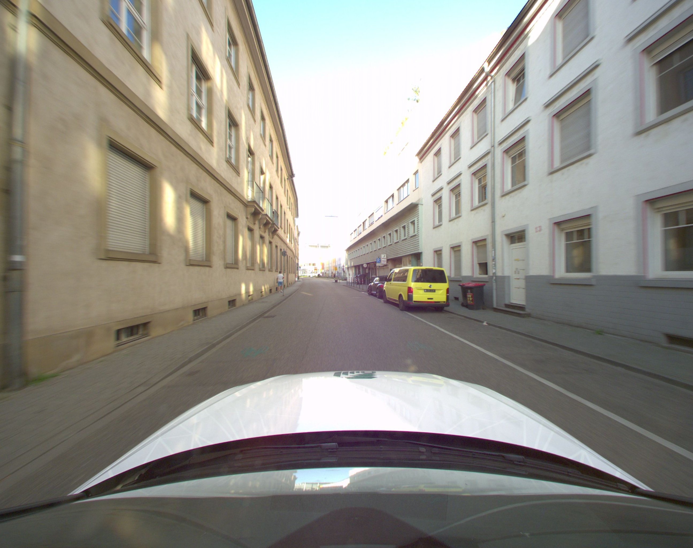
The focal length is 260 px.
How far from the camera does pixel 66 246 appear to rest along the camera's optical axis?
402 cm

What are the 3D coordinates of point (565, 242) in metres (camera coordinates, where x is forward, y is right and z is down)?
(7.57, 6.26, -0.87)

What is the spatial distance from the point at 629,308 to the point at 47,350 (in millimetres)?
10602

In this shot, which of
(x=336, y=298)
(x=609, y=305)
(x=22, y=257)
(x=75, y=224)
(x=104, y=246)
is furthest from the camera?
(x=336, y=298)

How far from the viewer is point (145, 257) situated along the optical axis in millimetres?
5671

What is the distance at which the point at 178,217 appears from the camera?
702 centimetres

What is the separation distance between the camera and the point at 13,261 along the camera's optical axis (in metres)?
3.41

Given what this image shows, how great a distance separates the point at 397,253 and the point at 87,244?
66.5 ft

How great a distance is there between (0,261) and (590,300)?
1097 cm

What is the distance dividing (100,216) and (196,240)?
3807 millimetres

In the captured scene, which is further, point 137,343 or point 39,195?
point 137,343

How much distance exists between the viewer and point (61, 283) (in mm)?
3946

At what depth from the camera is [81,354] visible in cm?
424

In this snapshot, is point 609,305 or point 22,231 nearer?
point 22,231

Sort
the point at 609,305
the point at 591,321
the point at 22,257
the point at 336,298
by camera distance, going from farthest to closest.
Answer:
the point at 336,298 → the point at 591,321 → the point at 609,305 → the point at 22,257

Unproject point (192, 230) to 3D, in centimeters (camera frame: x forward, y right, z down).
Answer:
(801, -492, -129)

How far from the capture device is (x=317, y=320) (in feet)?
28.4

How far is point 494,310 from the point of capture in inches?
392

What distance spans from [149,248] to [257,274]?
925 cm

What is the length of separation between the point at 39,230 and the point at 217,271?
6092 millimetres

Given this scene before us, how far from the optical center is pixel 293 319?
8.93 meters

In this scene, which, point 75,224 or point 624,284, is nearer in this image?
point 75,224

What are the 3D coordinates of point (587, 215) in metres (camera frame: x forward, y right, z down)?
(6.65, 6.05, -1.44)
